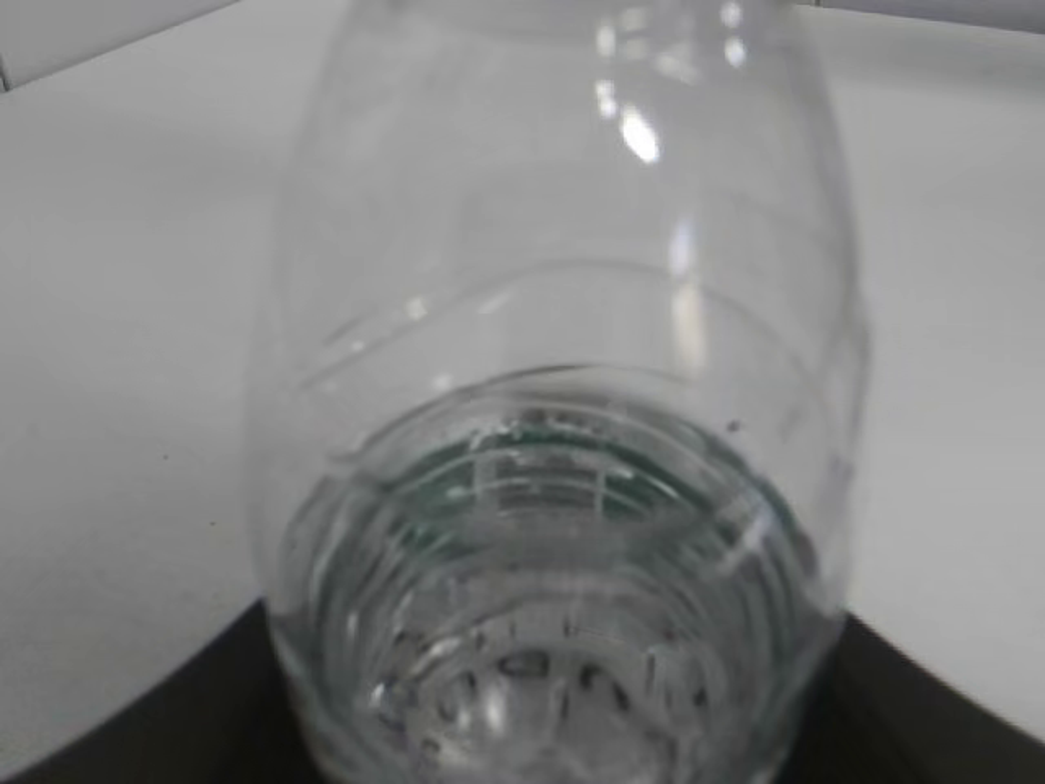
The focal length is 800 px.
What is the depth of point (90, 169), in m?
0.321
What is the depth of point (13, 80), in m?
0.373
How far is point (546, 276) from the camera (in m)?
0.286
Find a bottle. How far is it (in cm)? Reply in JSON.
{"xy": [560, 360], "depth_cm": 24.8}
